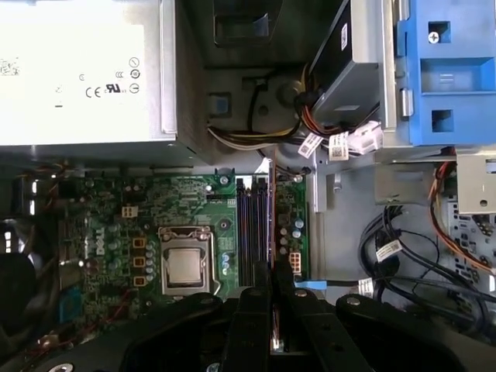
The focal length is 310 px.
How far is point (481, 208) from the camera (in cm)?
15.4
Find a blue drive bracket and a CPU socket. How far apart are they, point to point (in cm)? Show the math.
Blue drive bracket: pixel (446, 39), depth ≈ 14.8 cm
CPU socket: pixel (187, 246), depth ≈ 29.4 cm
Gap across the image ≈ 20.1 cm
Depth gap = 29.4 - 14.8 = 14.6 cm
Distance = √(gap across the image² + depth gap²) = √(20.1² + 14.6²) = 24.8 cm
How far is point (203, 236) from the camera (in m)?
0.296
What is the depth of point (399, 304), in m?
0.301
